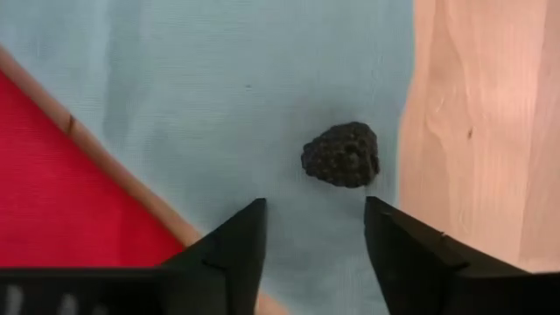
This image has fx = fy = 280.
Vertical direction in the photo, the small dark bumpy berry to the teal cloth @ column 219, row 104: up.
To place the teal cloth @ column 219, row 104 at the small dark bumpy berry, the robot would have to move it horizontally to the right in the image.
